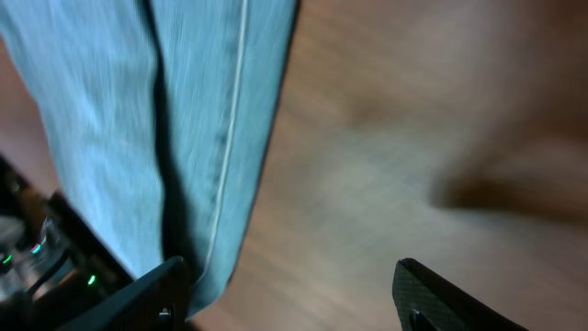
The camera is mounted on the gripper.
the spot at x=359, y=36 camera range	9.9 cm
the spot at x=94, y=160 → the spot at x=422, y=268 length	25.3 cm
the spot at x=208, y=269 camera range	22.7 cm
the spot at x=422, y=268 camera distance	8.2 cm
the spot at x=496, y=286 depth estimate	10.9 cm
depth gap the spot at x=94, y=160 vs the spot at x=358, y=154	12.2 cm
camera depth of the spot at x=156, y=119	18.2 cm
